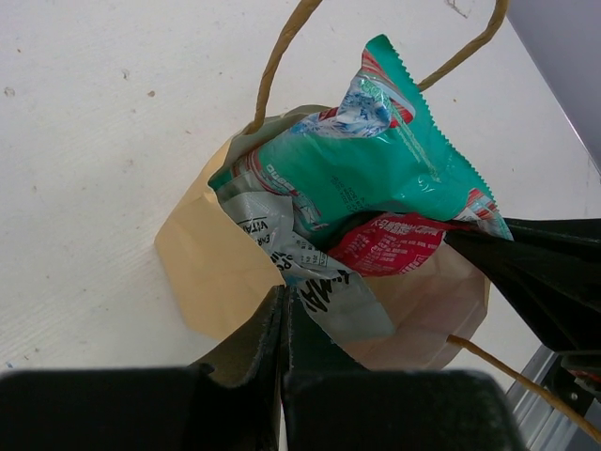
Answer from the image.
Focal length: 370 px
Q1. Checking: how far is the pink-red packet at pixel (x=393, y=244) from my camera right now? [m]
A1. 0.193 m

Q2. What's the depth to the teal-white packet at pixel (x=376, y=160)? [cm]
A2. 13.8 cm

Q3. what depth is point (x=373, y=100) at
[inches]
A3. 5.2 in

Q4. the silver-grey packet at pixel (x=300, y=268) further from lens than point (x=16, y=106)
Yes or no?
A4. No

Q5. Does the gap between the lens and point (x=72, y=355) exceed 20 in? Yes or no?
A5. No

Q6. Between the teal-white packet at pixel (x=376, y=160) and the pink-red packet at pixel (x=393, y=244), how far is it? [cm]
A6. 6.7 cm

